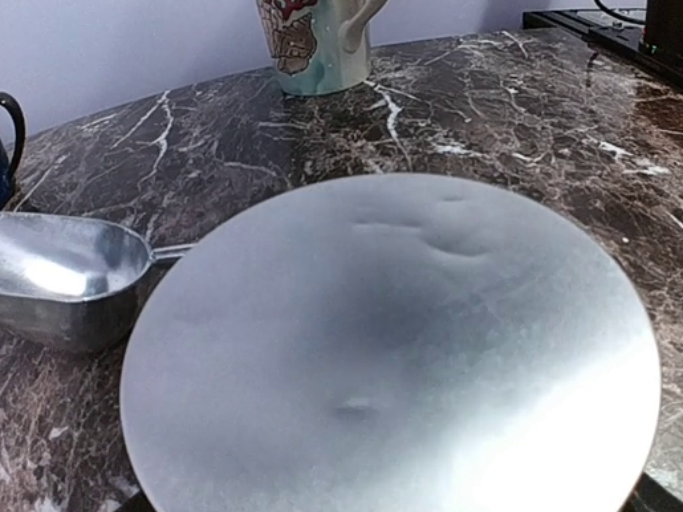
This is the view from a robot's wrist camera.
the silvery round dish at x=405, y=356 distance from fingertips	4 cm.
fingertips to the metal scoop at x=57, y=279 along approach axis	6 cm.
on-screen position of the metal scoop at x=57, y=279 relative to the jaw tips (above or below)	Above.
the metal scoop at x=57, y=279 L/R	Left.
